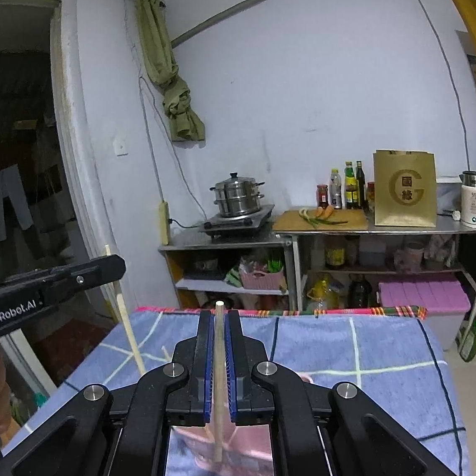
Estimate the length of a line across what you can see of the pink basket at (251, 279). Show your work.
Real span ≈ 22.8 cm
Opposite edges: (241, 279), (285, 280)
Apparent span = √((285 - 241)² + (280 - 279)²) = 44 px
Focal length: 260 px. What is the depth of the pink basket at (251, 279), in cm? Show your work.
Distance from the camera = focal length · real span / apparent span = 260 · 22.8 / 44 = 134.7 cm
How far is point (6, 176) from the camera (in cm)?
187.0
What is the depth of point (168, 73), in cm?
127.3
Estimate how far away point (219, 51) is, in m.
1.300
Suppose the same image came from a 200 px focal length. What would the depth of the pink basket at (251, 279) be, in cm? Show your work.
Distance from the camera = focal length · real span / apparent span = 200 · 22.8 / 44 = 103.6 cm
